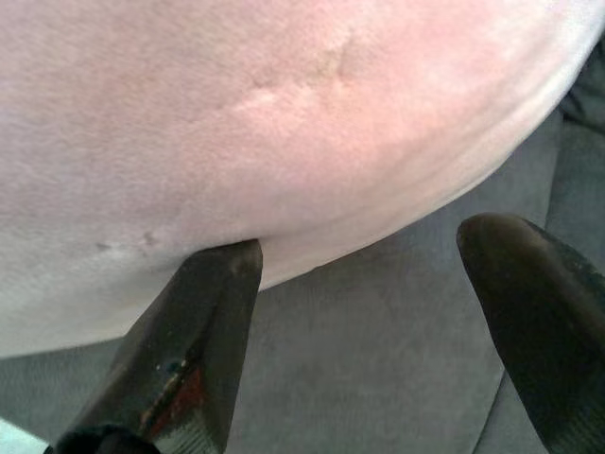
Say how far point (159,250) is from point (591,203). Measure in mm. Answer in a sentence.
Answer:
The straight-line distance between point (159,250) and point (591,203) is 422 millimeters.
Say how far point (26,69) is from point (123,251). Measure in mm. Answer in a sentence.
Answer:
The straight-line distance between point (26,69) and point (123,251) is 35 millimeters.
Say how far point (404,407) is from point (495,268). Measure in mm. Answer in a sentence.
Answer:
The straight-line distance between point (404,407) and point (495,268) is 269 millimeters.
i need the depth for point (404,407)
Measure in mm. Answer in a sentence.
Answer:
In camera coordinates, point (404,407) has a depth of 307 millimeters.
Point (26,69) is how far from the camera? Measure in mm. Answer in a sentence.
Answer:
The estimated depth of point (26,69) from the camera is 51 millimeters.
